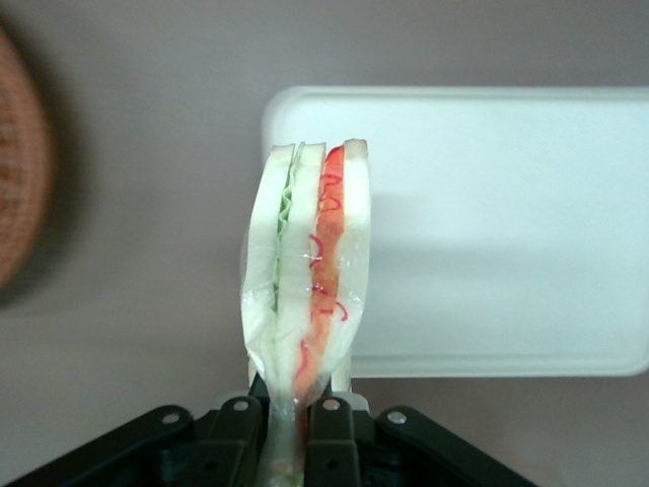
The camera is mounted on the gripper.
Which has the larger depth value, point (289, 401) or point (401, 399)? Answer in JSON. -> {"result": "point (401, 399)"}
Calculate the distance from point (577, 80) to point (145, 385). I need it in millimetres. Answer in JSON. -> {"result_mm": 492}
Point (577, 80) is how far from the camera in millimetres? Answer in JSON. -> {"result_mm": 337}
